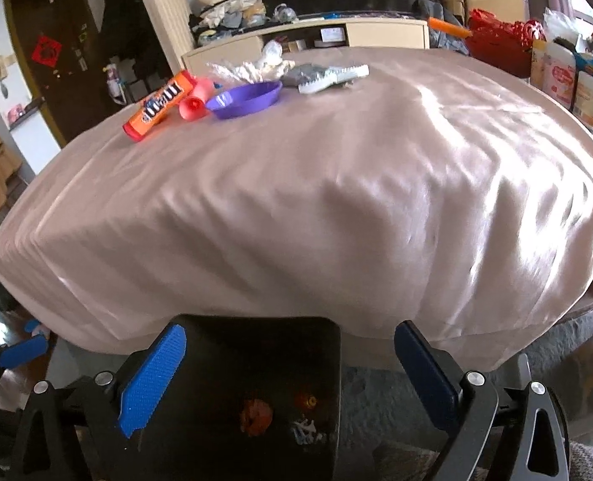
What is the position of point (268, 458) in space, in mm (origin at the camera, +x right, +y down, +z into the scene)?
(-39, 324, 285)

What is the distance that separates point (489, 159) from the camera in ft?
0.362

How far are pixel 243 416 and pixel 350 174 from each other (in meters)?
0.393

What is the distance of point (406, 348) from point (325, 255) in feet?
0.233

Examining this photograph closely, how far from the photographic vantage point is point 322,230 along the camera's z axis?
0.443 feet

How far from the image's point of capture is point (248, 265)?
0.164 meters

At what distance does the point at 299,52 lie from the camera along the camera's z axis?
1.471 feet

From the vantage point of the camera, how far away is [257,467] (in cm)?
27.6

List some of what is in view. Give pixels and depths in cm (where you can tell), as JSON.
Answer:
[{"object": "cabinet", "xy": [309, 39], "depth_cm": 122.3}, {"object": "grey-white toy", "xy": [326, 77], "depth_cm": 19.0}, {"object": "purple dish", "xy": [246, 98]}]

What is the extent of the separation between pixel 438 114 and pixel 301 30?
154.9 centimetres

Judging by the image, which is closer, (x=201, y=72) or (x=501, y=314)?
(x=501, y=314)

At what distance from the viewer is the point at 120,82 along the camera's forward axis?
1487 millimetres

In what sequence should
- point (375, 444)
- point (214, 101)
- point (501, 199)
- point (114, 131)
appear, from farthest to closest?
1. point (114, 131)
2. point (375, 444)
3. point (214, 101)
4. point (501, 199)

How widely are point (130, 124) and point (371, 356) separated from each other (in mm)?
376

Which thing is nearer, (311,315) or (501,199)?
(501,199)

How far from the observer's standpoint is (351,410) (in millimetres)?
343

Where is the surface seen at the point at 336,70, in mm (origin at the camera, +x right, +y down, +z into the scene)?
(36, -151, 193)

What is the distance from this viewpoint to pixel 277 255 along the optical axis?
0.151m
